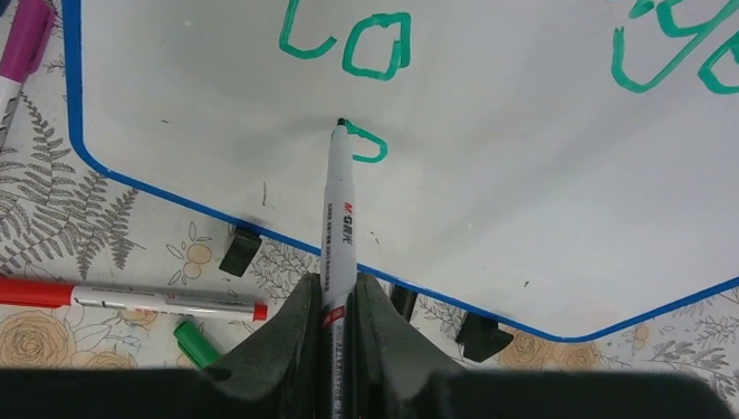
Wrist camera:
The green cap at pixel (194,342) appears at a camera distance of 25 centimeters.
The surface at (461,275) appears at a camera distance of 25 centimeters.
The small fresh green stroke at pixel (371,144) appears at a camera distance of 20 centimeters.
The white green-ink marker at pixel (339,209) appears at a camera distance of 15 centimeters.
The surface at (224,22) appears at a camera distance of 16 centimeters.
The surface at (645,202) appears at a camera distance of 20 centimeters.
